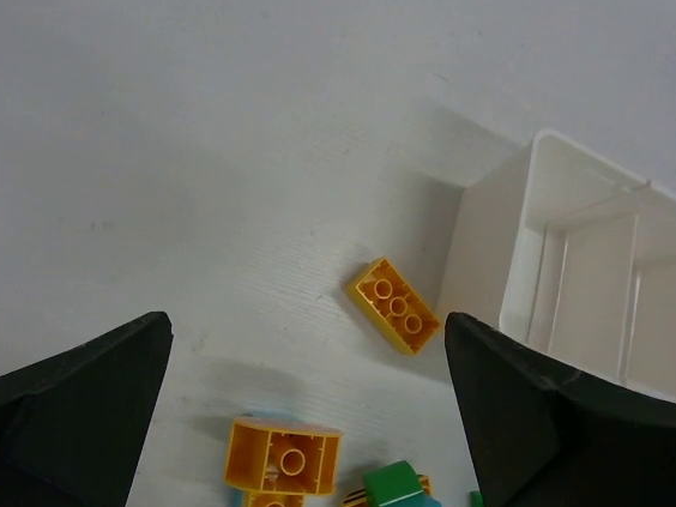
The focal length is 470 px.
- Can you tell how much farther the camera is from the surface at (451, 86) than from the surface at (43, 237)?
- 12.6 centimetres
- The surface at (645, 474) vs the surface at (351, 381), which is nearer the lens?
- The surface at (645, 474)
- How far into the scene is the surface at (374, 230), counting from the camera?
- 34.4 centimetres
- Work out how far the surface at (626, 290) is from the camera's viewpoint.
- 33.2 centimetres
- I want to know how far the surface at (626, 290) is from the surface at (43, 237).
- 38.3 centimetres
- Tell me the distance from the viewpoint to the surface at (290, 115).
- 33.7 centimetres
